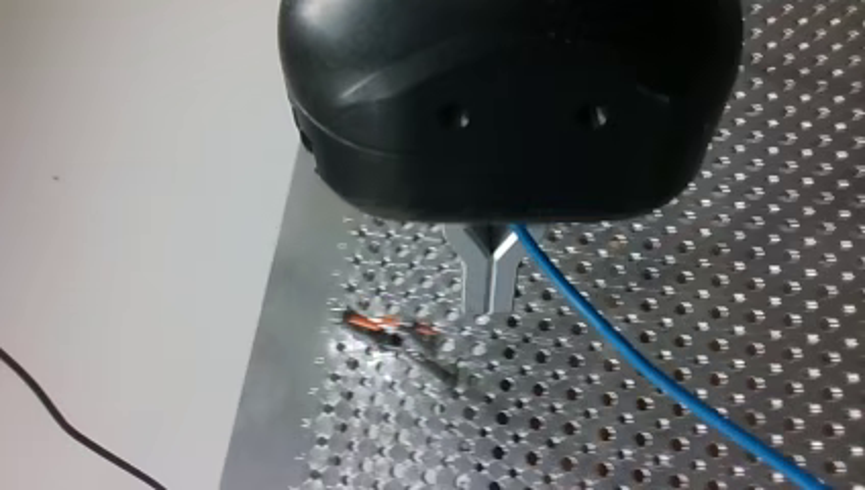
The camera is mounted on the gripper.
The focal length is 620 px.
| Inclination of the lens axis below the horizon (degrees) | 67 |
